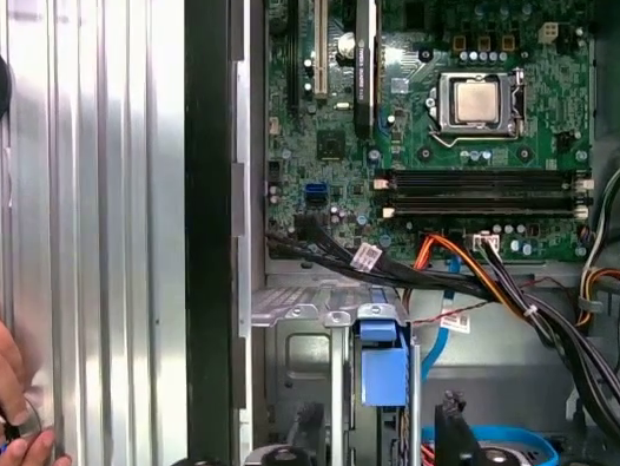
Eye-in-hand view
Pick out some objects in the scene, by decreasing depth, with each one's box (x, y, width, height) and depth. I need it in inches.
black round object: [516, 146, 18, 17], 13.8 in
silver computer processor: [427, 68, 98, 77], 13.6 in
black cable bundle: [266, 216, 227, 84], 11.8 in
blue plastic latch: [361, 348, 47, 59], 8.5 in
blue plastic latch: [360, 320, 37, 22], 8.3 in

